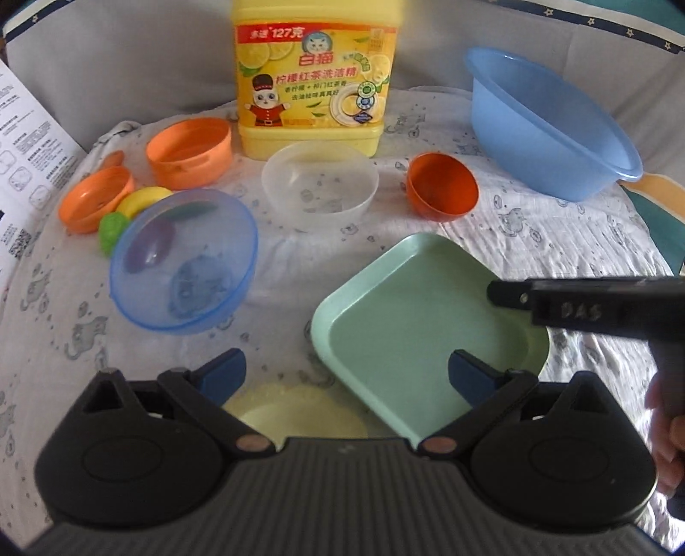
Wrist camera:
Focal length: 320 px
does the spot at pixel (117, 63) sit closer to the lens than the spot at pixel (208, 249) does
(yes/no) No.
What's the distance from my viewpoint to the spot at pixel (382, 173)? 0.306 meters.
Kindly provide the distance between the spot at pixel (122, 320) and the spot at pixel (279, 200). 0.154 meters.
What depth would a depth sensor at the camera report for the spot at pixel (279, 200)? 0.240 meters.
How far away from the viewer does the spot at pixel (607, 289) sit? 0.099 meters.
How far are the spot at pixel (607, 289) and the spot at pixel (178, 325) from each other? 0.207 meters.
